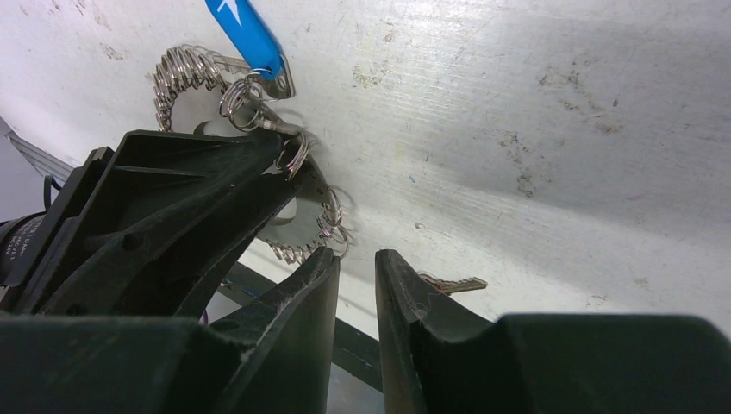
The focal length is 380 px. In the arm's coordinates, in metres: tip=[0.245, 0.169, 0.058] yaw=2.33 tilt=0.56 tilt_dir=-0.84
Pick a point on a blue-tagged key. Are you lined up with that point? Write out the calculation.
Blue-tagged key: at (242, 25)
Spot straight below the gripper: (410, 179)
Gap right in the picture ≈ -0.086 m
Gap up in the picture ≈ 0.053 m
Picture right, in the arm's axes = (cos(yaw), sin(yaw)) = (cos(2.33), sin(2.33)) = (-0.688, 0.725)
Picture up, in the arm's axes = (-sin(yaw), cos(yaw)) = (-0.725, -0.688)
Move = gap right × picture right + gap up × picture up = -0.086 × (-0.688, 0.725) + 0.053 × (-0.725, -0.688) = (0.021, -0.099) m
Target = tip + move = (0.245, 0.169) + (0.021, -0.099) = (0.266, 0.070) m
Distance to move = √(0.021² + (-0.099)²) = 0.101 m
Lined up (within 0.02 m)? 0.101 ≥ 0.02, so no
